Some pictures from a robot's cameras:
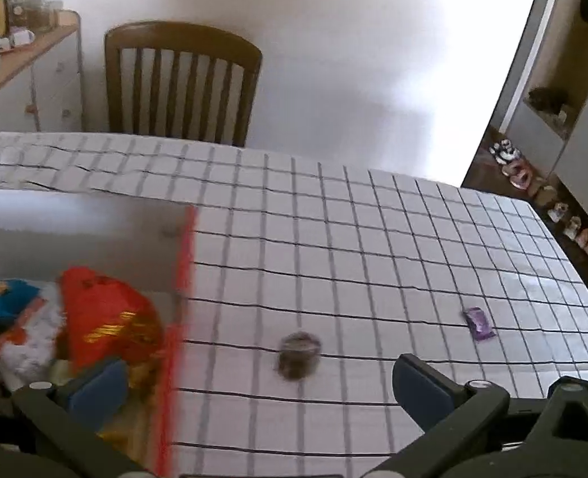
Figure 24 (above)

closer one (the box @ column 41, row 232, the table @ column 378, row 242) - the box
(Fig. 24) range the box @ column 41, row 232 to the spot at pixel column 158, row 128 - 91.2 cm
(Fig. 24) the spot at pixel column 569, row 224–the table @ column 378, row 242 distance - 217.0 cm
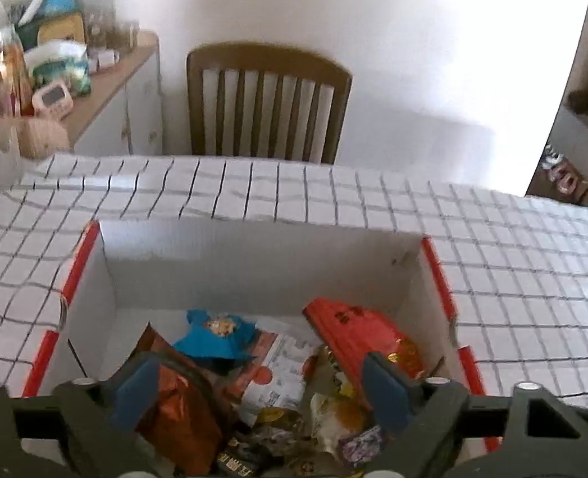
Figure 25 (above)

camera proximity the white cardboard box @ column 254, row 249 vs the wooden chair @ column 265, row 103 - the white cardboard box
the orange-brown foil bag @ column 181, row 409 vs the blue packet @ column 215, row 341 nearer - the orange-brown foil bag
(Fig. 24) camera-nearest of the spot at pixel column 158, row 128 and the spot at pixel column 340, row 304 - the spot at pixel column 340, row 304
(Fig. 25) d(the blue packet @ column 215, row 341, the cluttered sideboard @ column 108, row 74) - 73.9 cm
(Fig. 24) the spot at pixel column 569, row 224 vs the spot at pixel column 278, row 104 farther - the spot at pixel column 569, row 224
